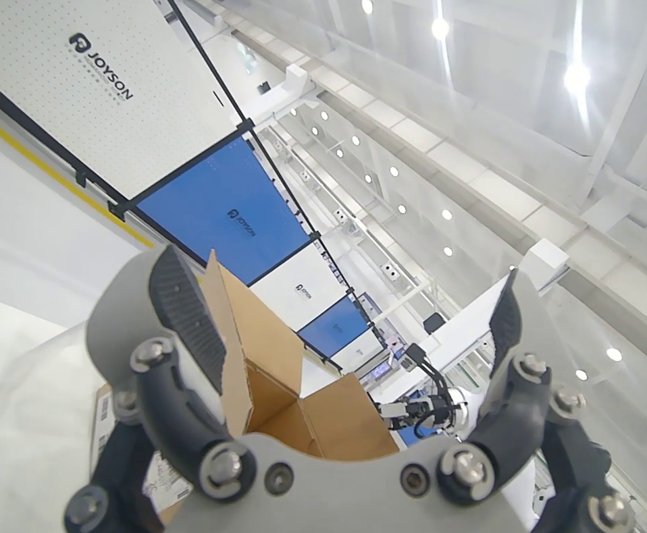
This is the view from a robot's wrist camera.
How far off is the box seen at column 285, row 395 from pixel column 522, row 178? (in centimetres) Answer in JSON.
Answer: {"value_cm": 974.8}
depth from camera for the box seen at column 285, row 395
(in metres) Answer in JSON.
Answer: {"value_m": 0.638}
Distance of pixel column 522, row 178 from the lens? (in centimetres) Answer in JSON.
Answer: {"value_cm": 825.4}
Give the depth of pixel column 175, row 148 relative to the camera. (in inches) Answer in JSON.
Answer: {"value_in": 91.2}
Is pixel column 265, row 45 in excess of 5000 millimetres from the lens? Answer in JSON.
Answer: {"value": true}
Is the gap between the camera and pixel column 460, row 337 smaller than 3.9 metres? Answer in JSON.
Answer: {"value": false}
